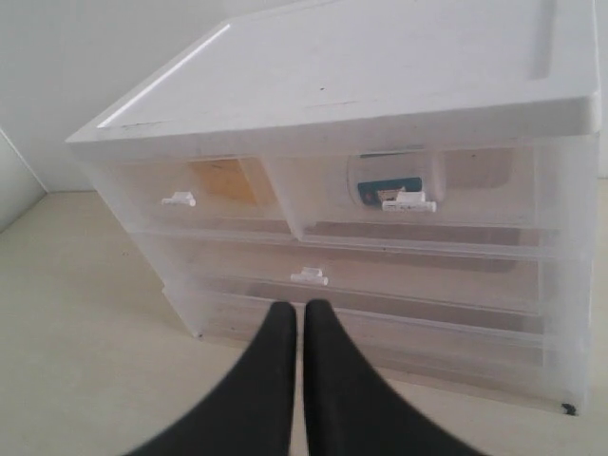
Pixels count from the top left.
**what's the real distance the spot at pixel (574, 116) to the spot at pixel (135, 335)
I need it in inches. Tell me briefly.**
approx 18.8 inches

**Estimate the real-world distance between the spot at pixel (568, 346) and the spot at pixel (502, 436). I need it in inches. Tell me briefly.**
Approximately 3.1 inches.

**the depth at the spot at pixel (536, 235)? I need it in inches. Tell me briefly.**
10.4 inches or so.

**What's the distance to the spot at pixel (534, 117) from the camera position? I need it in inches. Tell me briefly.**
Around 8.0 inches.

**Is the separation between the spot at pixel (135, 335) and the camera under 10 inches? (yes/no)**
No

